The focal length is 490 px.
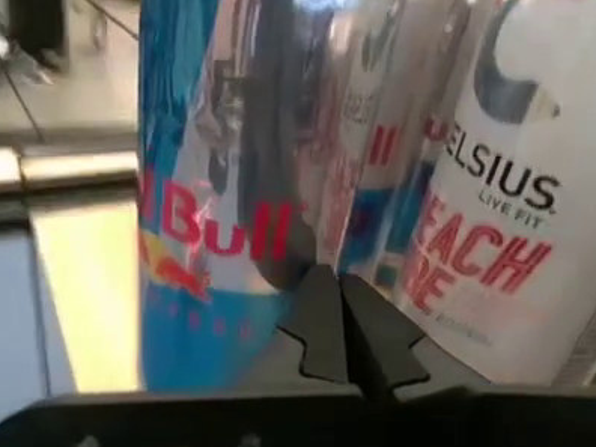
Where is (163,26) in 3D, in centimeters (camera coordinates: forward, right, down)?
(8.4, -2.4, -3.4)

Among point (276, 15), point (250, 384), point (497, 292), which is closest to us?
point (250, 384)

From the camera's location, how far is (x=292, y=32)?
0.276ft

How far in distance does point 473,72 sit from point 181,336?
8.8 cm

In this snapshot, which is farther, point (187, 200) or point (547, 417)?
point (187, 200)

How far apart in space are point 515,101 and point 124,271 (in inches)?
6.70

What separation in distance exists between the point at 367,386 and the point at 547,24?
0.236 feet

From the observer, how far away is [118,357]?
0.171 meters

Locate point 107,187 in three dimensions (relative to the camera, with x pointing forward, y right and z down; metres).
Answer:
(0.550, -0.217, -0.041)

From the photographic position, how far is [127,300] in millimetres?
195

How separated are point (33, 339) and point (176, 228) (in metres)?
0.326

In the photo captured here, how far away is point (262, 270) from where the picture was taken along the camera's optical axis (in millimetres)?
102

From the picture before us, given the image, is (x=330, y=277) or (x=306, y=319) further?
(x=330, y=277)

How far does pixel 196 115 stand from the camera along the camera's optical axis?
88 mm

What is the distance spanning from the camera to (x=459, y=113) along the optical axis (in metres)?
0.113

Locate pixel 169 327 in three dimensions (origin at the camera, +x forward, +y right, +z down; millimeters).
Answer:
(111, -29, 24)

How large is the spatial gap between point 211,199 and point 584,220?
73 mm

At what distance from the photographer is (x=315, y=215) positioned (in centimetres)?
10.2

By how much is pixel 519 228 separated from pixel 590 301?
0.074 feet

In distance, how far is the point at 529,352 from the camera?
0.113m

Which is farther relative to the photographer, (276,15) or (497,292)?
(497,292)

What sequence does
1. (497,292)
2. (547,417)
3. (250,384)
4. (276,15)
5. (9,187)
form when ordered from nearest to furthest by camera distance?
1. (547,417)
2. (250,384)
3. (276,15)
4. (497,292)
5. (9,187)

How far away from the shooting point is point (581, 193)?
0.308 ft
